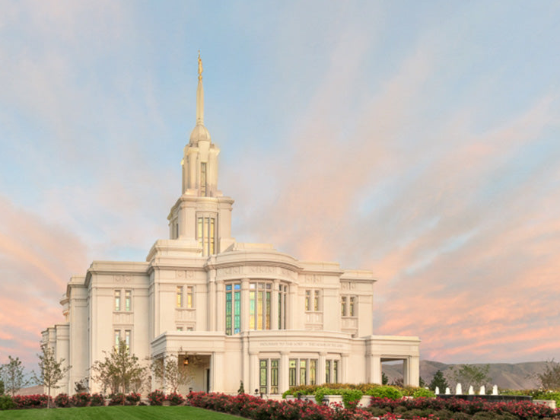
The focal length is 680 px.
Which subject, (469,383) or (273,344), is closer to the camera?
(273,344)

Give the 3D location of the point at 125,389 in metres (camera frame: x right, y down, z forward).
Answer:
(-9.00, 10.51, 39.49)

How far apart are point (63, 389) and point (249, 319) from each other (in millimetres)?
19222

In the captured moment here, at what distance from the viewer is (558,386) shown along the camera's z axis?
4335cm

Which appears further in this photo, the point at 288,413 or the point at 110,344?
the point at 110,344

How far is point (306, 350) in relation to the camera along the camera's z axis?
143 ft

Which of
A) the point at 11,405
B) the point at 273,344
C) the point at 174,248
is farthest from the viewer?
the point at 174,248

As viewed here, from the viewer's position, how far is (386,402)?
1057 inches

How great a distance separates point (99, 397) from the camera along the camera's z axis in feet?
118

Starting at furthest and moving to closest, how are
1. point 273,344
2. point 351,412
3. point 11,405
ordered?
point 273,344, point 11,405, point 351,412

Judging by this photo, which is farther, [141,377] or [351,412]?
[141,377]

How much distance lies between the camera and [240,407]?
26.3 metres

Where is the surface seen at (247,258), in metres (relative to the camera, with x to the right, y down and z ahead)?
(-2.32, 3.47, 48.65)

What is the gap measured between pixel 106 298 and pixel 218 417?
96.9ft

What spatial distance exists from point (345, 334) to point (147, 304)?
16167 mm

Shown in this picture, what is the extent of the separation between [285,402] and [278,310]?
83.2 ft

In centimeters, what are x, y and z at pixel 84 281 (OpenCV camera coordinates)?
(-1636, 595, 5664)

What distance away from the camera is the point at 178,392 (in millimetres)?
43413

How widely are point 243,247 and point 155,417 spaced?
29874 mm

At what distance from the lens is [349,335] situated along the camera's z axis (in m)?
46.3

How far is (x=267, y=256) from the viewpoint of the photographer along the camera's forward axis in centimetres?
4866

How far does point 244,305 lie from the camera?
4818cm

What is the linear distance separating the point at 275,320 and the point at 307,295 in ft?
20.7
